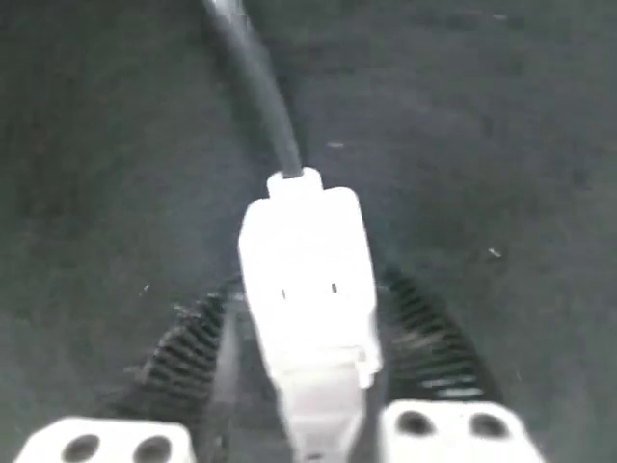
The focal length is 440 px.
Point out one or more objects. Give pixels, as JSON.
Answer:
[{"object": "white corded socket block", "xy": [308, 261]}]

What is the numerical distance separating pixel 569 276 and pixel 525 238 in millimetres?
20

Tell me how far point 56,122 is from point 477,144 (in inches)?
4.02

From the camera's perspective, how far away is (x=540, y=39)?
0.319 feet

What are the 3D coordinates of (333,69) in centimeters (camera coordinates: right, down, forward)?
(0.7, -3.5, 10.0)

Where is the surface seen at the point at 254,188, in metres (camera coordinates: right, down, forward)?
(-0.012, -0.009, 0.113)

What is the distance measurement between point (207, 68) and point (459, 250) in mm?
81

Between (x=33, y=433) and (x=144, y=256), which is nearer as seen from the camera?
(x=144, y=256)

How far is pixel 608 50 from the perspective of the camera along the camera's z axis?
0.098m

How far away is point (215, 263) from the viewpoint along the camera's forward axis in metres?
0.124

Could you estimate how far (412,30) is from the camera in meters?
0.096

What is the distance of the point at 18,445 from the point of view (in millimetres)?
157

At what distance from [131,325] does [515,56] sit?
126 mm

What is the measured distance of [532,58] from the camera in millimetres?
99

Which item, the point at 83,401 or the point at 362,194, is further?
the point at 83,401

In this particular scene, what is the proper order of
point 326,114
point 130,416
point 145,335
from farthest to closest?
point 145,335 > point 326,114 > point 130,416

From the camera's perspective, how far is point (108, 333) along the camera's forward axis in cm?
13.5

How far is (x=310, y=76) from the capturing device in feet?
0.330
